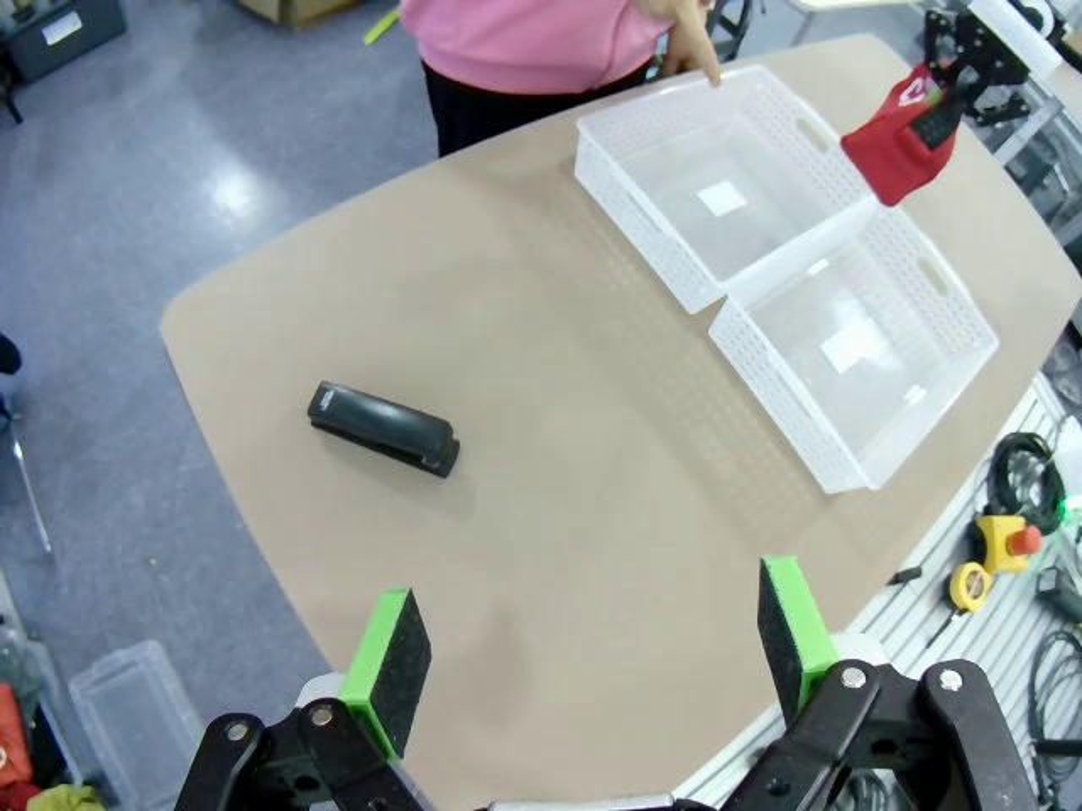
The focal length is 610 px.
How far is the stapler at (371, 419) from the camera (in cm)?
47.6
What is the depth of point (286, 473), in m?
0.462
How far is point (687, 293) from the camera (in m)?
0.550
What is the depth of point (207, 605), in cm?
120.5
